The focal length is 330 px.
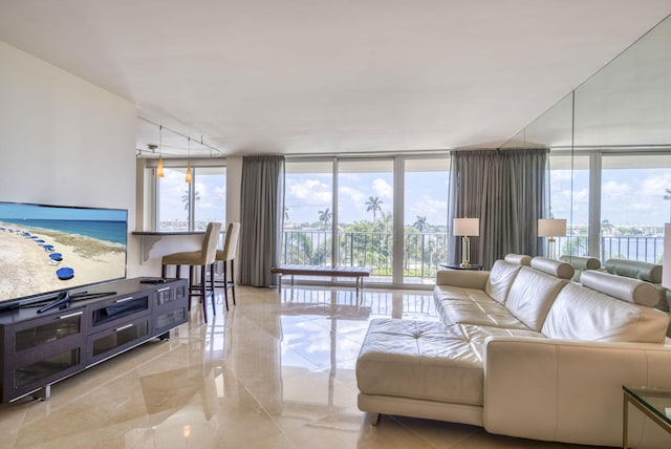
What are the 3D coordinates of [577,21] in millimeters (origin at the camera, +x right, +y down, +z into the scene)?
(1511, -1268, 2043)

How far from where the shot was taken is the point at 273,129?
4469 millimetres

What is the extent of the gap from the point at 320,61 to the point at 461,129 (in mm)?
2514

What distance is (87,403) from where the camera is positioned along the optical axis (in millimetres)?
2076

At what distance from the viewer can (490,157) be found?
5332 mm

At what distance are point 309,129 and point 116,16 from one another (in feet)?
8.60

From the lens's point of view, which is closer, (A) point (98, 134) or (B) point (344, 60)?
(B) point (344, 60)

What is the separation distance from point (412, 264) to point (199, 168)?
14.9 ft

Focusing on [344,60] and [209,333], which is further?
[209,333]

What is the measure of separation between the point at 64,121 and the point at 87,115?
0.81 feet

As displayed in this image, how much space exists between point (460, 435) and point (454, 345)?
0.47 m

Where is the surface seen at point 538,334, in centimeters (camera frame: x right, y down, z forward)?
(144, 78, 232)

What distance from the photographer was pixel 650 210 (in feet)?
7.50

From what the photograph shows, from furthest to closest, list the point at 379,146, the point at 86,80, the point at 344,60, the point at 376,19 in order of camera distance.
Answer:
the point at 379,146 > the point at 86,80 > the point at 344,60 > the point at 376,19

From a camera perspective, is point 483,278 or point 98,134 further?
point 483,278

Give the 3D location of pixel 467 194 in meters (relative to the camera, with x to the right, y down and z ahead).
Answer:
(2.18, -0.49, 5.41)

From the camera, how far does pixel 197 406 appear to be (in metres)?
2.04

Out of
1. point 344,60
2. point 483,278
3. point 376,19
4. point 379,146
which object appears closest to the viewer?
point 376,19

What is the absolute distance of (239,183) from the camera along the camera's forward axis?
6141 millimetres

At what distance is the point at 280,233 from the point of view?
19.6 feet

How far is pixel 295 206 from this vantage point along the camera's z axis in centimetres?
625

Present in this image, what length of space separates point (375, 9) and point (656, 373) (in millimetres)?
2349

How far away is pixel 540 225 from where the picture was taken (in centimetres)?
365
